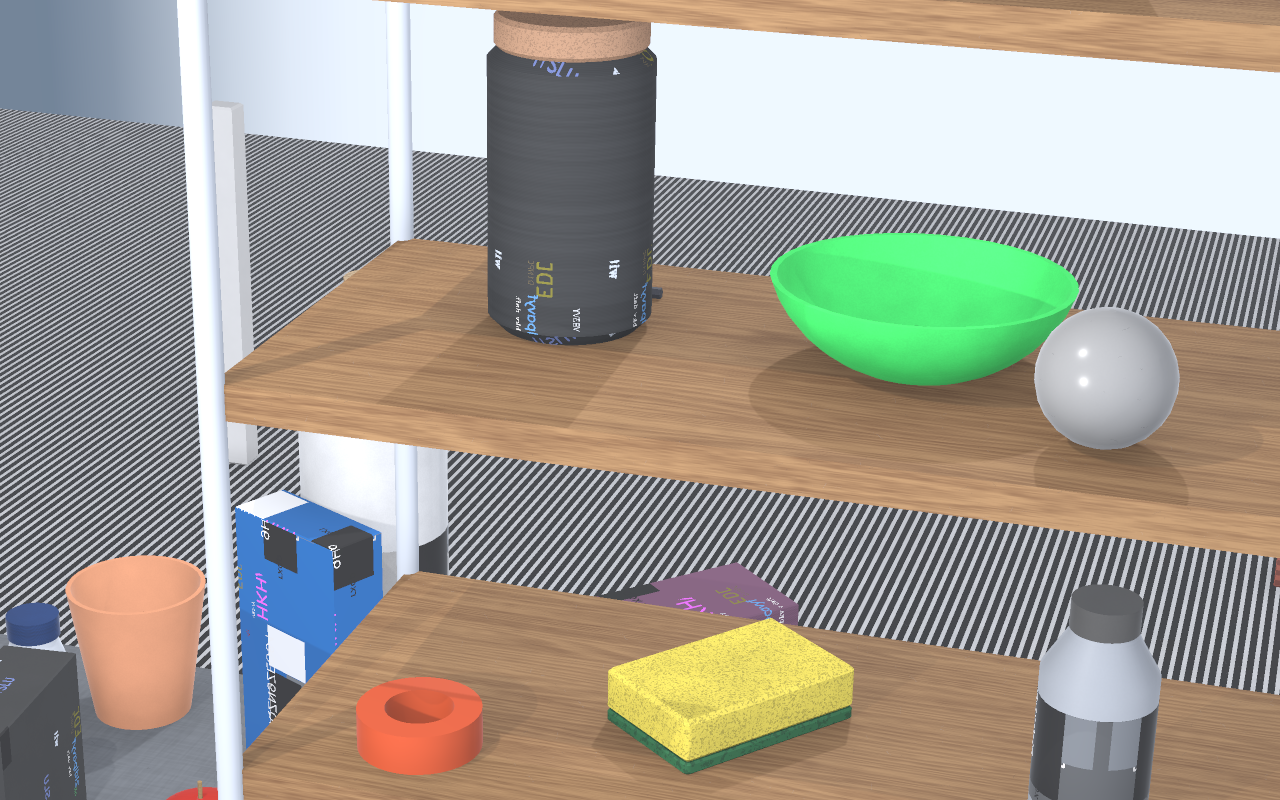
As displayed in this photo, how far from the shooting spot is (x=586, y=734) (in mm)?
1106

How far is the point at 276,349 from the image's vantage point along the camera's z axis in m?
1.04

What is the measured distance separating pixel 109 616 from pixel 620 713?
0.48m

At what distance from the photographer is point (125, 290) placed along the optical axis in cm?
505.1

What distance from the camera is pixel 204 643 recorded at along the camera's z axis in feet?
11.61

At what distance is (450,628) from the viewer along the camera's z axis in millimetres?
1205

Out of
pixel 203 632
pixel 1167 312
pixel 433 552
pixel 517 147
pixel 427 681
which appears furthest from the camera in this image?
pixel 1167 312

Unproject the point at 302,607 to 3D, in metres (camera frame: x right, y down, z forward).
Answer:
(-0.194, 0.119, 1.368)

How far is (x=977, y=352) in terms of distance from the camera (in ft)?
3.22

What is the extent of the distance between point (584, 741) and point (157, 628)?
466mm

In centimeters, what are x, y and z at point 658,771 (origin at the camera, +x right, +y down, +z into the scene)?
(0.8, 16.8, 107.5)

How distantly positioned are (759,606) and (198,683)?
0.42m

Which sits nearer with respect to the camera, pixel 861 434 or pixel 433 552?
pixel 861 434

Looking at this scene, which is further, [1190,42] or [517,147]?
[517,147]

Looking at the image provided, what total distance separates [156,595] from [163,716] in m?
0.08

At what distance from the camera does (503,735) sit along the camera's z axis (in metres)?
1.10

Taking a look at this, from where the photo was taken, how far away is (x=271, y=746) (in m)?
1.09
